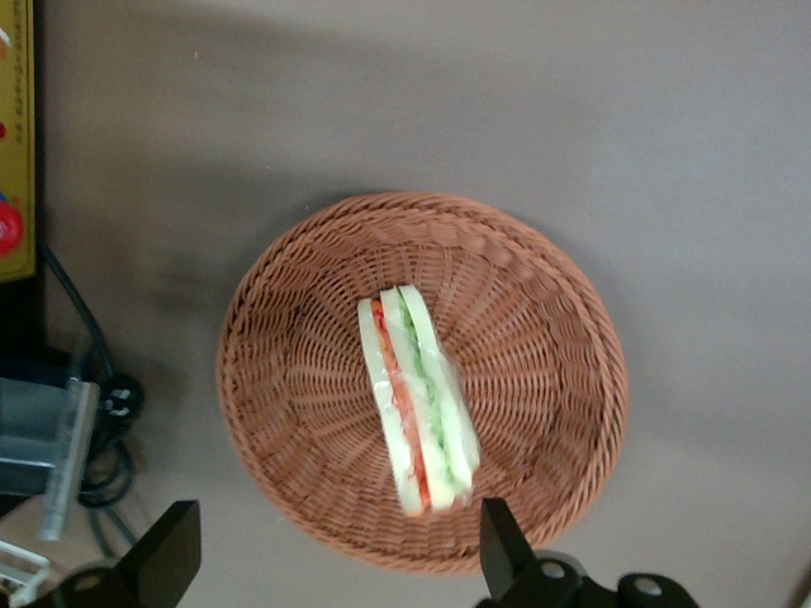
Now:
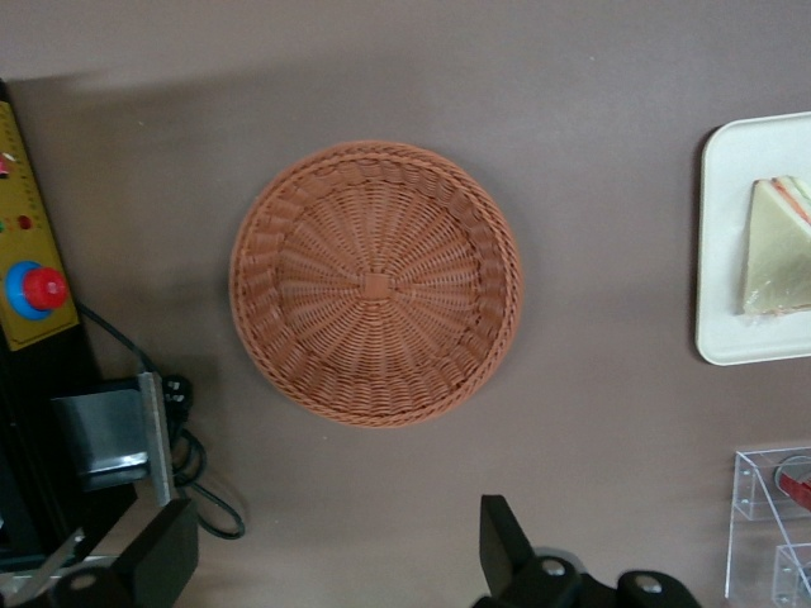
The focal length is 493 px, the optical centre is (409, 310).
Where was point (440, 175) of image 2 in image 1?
[564, 290]
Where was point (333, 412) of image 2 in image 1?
[298, 516]
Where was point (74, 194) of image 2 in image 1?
[82, 112]
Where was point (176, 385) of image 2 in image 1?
[125, 394]
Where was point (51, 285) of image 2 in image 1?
[1, 226]
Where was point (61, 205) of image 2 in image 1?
[62, 120]
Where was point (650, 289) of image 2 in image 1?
[769, 526]
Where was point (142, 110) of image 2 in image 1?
[203, 38]
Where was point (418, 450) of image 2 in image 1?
[386, 579]
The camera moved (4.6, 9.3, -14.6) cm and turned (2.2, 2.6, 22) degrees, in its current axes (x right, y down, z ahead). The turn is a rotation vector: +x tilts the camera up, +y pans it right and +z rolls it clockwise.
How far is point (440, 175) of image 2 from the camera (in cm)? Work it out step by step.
In image 1: (564, 290)
Lens distortion: small
With the camera's turn undone = (564, 290) rotated by (-2.2, -2.6, -22) degrees = (525, 257)
Parallax in x = 525 - 440 = 85 px
Pixels from centre = 525 - 409 = 116 px
Depth = (focal length * move right - pixels from centre * move ahead) / parallax = (493 * 4.6 - 116 * (-14.6)) / 85 = (2267.8 - (-1693.6)) / 85 = 3961.4 / 85 = 46.6 cm
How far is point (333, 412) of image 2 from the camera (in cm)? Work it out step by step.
In image 1: (298, 516)
Lens distortion: small
With the camera's turn undone = (298, 516) rotated by (-2.2, -2.6, -22) degrees = (364, 572)
Parallax in y = 572 - 412 = 160 px
Pixels from centre = 572 - 310 = 262 px
Depth = (focal length * move down - pixels from centre * move ahead) / parallax = (493 * 9.3 - 262 * (-14.6)) / 160 = (4584.9 - (-3825.2)) / 160 = 8410.1 / 160 = 52.6 cm
